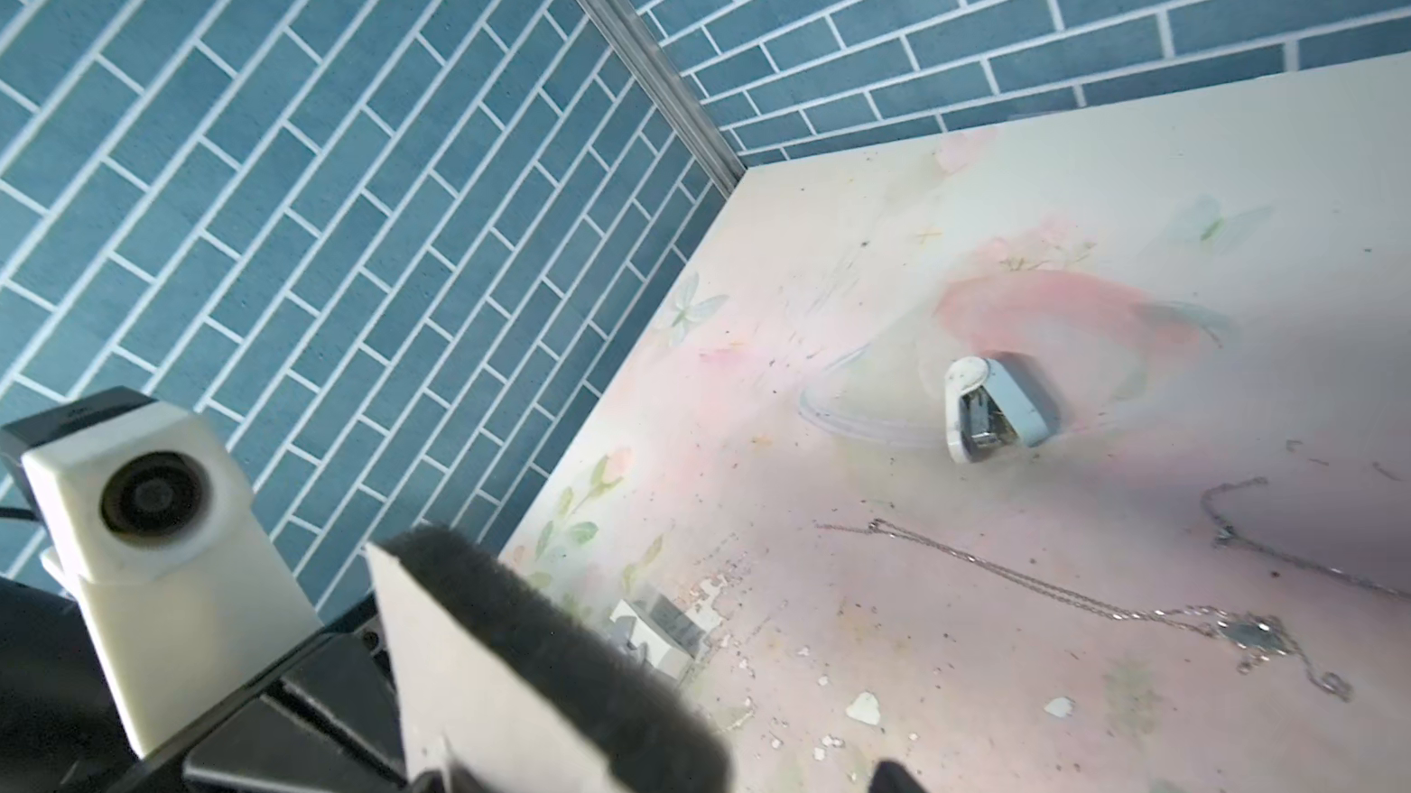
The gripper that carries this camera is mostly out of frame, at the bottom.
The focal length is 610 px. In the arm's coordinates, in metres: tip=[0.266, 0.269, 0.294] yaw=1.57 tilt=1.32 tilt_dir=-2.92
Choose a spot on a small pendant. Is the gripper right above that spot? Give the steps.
Small pendant: pixel (1255, 632)
Where the gripper would land: (648, 789)
Offset right in the picture ≈ 0.111 m
Offset up in the picture ≈ 0.104 m
Picture right, in the arm's axes = (cos(yaw), sin(yaw)) = (cos(1.57), sin(1.57)) = (0.001, 1.000)
Picture up, in the arm's axes = (-sin(yaw), cos(yaw)) = (-1.000, 0.001)
Move = offset right · picture right + offset up · picture up = 0.111 · (0.001, 1.000) + 0.104 · (-1.000, 0.001) = (-0.104, 0.111) m
New position = tip + move = (0.266, 0.269) + (-0.104, 0.111) = (0.162, 0.380) m
Length of the move = √((-0.104)² + 0.111²) = 0.152 m
Lined up (within 0.02 m)? 0.152 ≥ 0.02, so no
